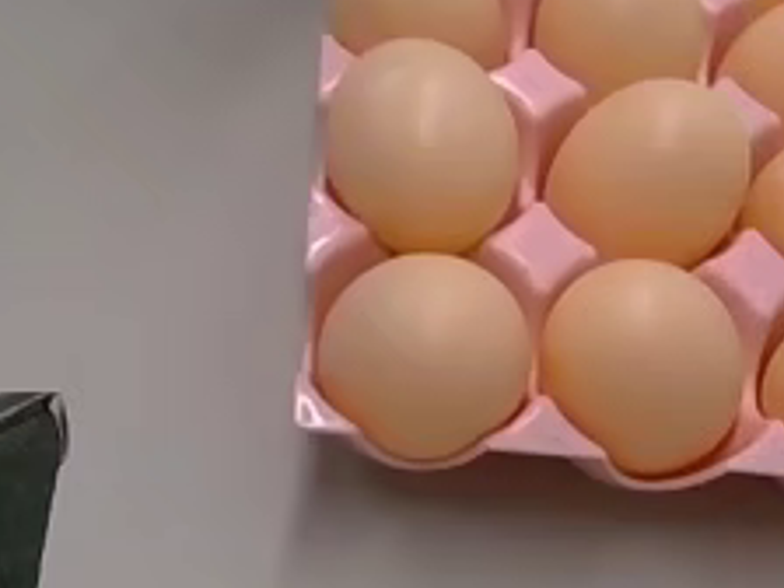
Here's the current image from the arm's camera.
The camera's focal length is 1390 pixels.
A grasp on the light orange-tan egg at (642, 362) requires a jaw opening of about 1.6 inches.
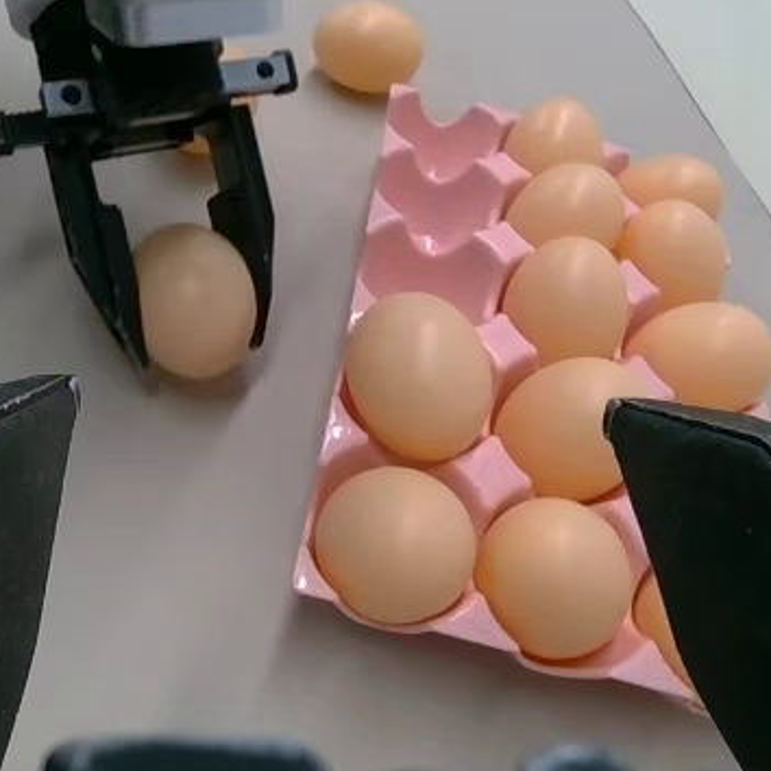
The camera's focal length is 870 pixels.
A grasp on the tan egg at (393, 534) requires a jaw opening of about 1.6 inches.
